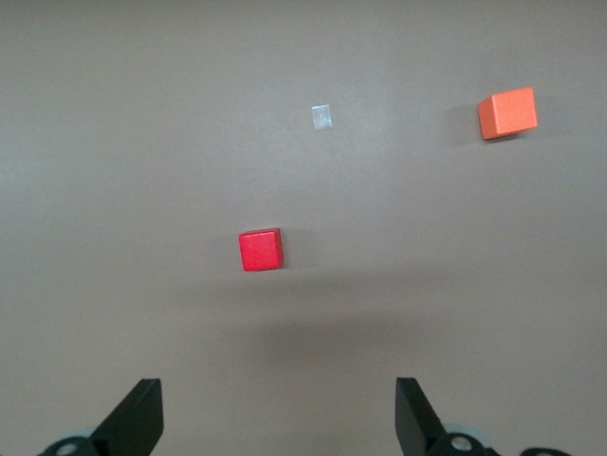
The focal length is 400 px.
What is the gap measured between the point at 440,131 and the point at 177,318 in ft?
1.504

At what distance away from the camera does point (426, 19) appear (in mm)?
529

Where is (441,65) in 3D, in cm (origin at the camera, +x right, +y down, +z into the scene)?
(18.5, -21.7, 53.2)

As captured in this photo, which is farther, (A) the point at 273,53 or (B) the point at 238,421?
(B) the point at 238,421

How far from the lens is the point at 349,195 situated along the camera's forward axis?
552mm

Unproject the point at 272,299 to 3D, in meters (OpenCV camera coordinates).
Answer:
(-0.045, 0.102, 0.569)

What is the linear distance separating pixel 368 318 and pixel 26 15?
2.119 ft

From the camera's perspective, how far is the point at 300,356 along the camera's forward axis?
22.51 inches

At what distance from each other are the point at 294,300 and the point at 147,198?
0.843 ft

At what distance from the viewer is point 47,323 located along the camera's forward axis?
59.4 cm

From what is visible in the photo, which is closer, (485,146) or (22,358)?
(485,146)

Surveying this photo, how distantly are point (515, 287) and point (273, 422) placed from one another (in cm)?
40.0

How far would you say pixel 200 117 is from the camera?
1.829ft

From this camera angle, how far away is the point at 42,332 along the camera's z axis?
596 mm

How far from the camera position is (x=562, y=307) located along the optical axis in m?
0.543

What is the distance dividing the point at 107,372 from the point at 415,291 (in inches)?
18.69

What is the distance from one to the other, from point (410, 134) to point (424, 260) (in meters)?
0.174

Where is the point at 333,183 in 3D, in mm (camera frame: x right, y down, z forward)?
(42, -61, 552)

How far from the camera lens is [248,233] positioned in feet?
1.723

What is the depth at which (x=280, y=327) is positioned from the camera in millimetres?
571

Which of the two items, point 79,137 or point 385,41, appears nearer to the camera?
point 385,41
